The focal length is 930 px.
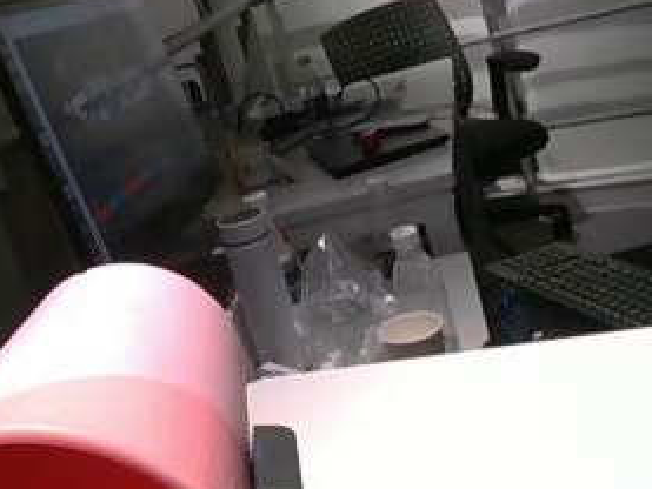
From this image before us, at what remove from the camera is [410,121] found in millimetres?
1894

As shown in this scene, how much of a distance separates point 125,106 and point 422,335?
0.568 metres

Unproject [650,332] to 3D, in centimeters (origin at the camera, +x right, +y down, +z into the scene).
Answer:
(24.2, 6.5, 74.1)

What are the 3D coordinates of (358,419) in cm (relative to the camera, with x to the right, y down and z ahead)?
(2.3, 13.4, 73.1)

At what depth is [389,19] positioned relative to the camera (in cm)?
288.0

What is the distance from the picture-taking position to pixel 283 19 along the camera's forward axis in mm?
3215

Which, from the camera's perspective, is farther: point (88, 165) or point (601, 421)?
point (88, 165)

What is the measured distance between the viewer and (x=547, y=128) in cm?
289.5

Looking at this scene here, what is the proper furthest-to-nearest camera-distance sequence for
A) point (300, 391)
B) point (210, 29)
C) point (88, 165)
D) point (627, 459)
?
point (210, 29) → point (88, 165) → point (300, 391) → point (627, 459)

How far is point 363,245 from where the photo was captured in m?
1.548

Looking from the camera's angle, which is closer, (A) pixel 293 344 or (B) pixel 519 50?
(A) pixel 293 344

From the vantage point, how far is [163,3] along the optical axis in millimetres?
2922

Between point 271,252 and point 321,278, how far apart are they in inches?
3.18

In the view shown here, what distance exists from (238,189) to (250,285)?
0.618 meters

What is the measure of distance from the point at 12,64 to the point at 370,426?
0.579 meters

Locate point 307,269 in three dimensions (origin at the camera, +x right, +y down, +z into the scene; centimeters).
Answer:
(-2.8, 3.2, 124.6)

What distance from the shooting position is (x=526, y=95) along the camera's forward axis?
10.428 feet

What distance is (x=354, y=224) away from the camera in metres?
1.544

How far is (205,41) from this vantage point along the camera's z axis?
9.606ft

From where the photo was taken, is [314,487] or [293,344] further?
[293,344]

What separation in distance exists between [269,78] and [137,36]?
5.873ft

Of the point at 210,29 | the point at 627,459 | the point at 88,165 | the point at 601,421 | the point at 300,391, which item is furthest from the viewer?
the point at 210,29

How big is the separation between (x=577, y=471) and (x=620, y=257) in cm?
83.3
